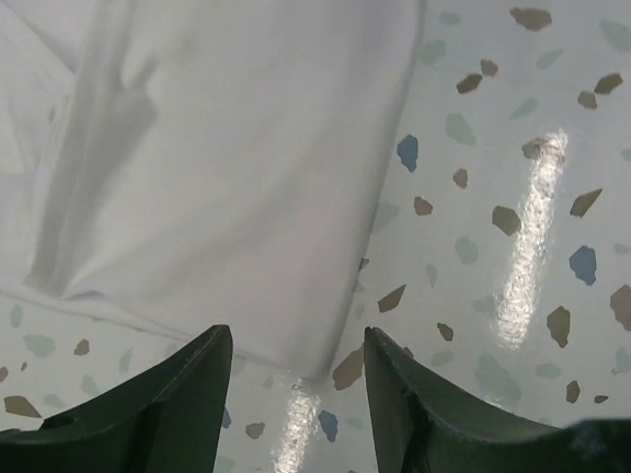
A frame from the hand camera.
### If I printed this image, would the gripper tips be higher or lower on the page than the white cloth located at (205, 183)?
The gripper tips are lower in the image.

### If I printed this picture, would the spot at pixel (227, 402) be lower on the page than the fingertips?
Yes.

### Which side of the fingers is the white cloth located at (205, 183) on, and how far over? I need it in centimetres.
5.6 centimetres to the left, approximately.

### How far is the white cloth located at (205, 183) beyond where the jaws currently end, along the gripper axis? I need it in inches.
Estimated 4.6 inches.

